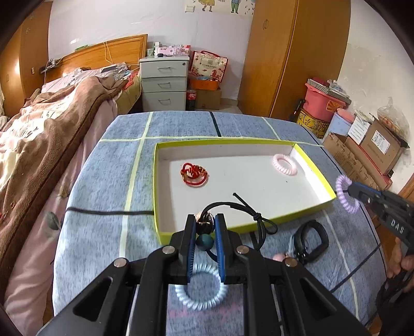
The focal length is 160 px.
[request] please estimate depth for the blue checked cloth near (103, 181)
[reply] It's roughly 210 millimeters from the lens.
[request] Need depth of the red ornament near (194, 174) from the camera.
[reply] I'd say 230 millimeters.
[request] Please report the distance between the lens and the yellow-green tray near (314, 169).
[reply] The depth is 249 millimeters.
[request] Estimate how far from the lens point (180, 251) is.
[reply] Approximately 74 millimeters.
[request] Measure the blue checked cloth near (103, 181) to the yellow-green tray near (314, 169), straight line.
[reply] Close to 366 millimeters.
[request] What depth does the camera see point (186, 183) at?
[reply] Somewhere near 224 millimeters.
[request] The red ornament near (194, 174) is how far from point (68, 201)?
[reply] I'd say 201 millimeters.
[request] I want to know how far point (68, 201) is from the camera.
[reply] I'd say 170 millimeters.
